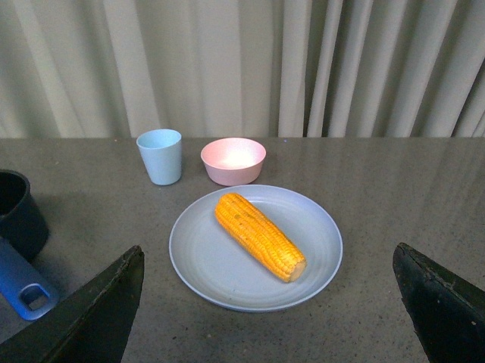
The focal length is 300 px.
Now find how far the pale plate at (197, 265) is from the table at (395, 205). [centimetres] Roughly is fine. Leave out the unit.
33
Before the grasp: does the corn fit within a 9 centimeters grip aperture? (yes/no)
yes
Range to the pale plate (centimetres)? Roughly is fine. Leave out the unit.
38
